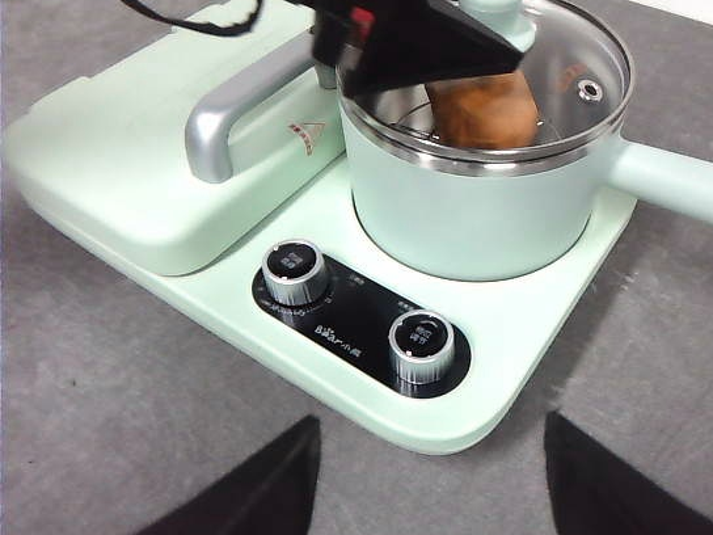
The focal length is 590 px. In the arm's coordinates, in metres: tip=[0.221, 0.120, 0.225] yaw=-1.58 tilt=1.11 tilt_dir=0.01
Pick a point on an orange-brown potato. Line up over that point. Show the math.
Orange-brown potato: pixel (482, 110)
Spot straight below the gripper: below the picture
Gap right in the picture: about 0.025 m
Gap up in the picture: about 0.221 m
Picture right, in the arm's axes = (cos(yaw), sin(yaw)) = (cos(-1.58), sin(-1.58)) = (-0.009, -1.000)
Picture up, in the arm's axes = (-sin(yaw), cos(yaw)) = (1.000, -0.009)
Move = gap right * picture right + gap up * picture up = 0.025 * (-0.009, -1.000) + 0.221 * (1.000, -0.009) = (0.221, -0.027) m
Target = tip + move = (0.221, 0.120) + (0.221, -0.027) = (0.442, 0.093) m
Length of the move = sqrt(0.221^2 + (-0.027)^2) = 0.223 m
Already lined up (within 0.02 m)? 0.223 >= 0.02, so no
